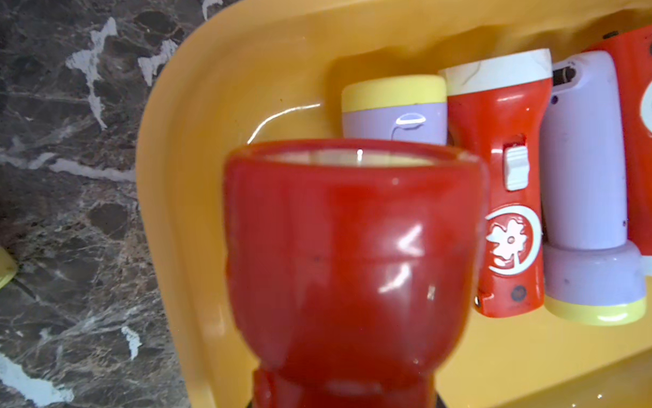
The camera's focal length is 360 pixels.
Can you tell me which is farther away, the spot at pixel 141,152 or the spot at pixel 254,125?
The spot at pixel 254,125.
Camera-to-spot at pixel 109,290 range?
Approx. 0.179 meters.
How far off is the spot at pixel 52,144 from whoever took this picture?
Approx. 0.166 meters.
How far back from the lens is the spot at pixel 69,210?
Approx. 0.171 meters.
